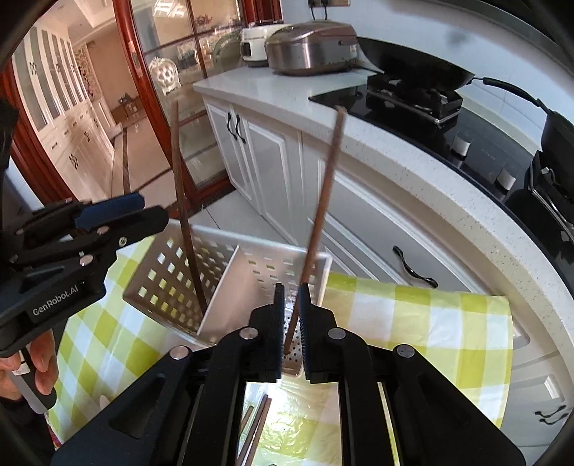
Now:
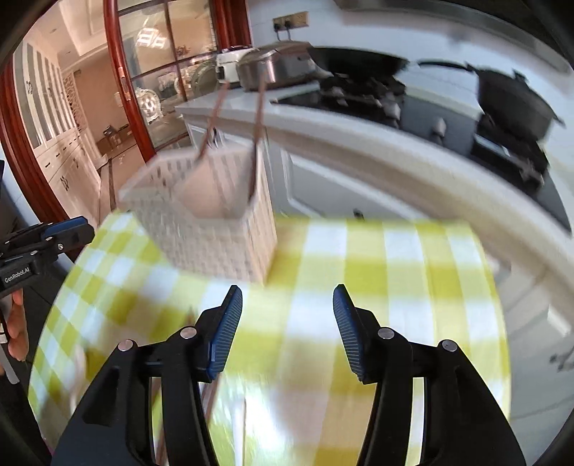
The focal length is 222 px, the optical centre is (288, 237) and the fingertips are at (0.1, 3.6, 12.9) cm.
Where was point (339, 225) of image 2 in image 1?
[387, 294]
